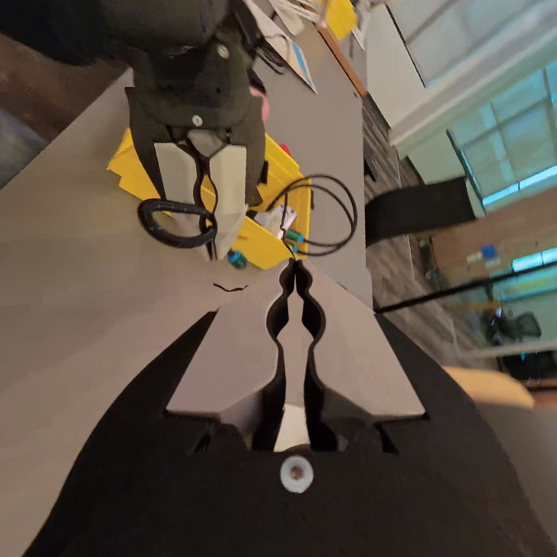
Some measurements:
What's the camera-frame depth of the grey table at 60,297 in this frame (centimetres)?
about 30.7 centimetres
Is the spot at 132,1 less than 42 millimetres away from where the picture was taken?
no
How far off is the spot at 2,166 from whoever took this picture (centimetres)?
about 34.0 centimetres
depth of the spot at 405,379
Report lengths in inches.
about 2.7 inches
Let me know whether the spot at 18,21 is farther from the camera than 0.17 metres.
yes
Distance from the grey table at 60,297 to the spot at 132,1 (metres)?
about 0.297 metres
